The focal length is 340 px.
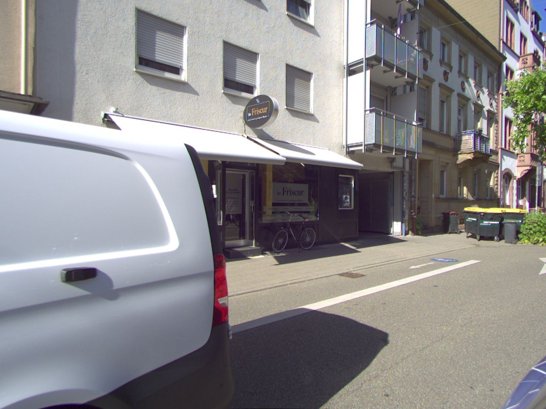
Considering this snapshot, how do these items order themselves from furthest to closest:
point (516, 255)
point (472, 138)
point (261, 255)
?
1. point (472, 138)
2. point (516, 255)
3. point (261, 255)

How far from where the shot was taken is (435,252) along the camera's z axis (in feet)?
35.8

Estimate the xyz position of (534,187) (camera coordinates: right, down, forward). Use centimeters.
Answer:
(2410, -149, 3119)

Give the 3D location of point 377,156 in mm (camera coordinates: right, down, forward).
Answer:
(4217, -1860, 13524)

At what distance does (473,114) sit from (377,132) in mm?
12341

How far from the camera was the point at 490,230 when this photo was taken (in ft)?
46.3

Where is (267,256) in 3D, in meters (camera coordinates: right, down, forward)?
(-0.12, 1.34, 9.08)

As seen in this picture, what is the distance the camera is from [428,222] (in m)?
16.8

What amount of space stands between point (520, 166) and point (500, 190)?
4952 mm

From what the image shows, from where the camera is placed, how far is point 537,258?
946 cm

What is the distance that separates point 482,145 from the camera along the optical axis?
1811 centimetres

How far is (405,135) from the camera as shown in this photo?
40.1 feet

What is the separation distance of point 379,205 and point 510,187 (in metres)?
16.2

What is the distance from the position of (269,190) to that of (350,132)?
12.9 ft

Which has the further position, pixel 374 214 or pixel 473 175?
pixel 473 175

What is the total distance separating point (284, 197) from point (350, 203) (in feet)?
11.5

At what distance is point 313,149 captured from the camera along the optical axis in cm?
1020

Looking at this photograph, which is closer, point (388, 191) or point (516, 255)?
point (516, 255)

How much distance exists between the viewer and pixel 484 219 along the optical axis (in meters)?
14.2

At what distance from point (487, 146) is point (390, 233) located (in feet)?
28.6

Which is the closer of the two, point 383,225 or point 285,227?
point 285,227

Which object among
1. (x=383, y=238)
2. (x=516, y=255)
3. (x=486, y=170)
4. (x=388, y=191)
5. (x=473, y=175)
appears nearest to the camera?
(x=516, y=255)

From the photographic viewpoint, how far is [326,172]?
37.5 ft
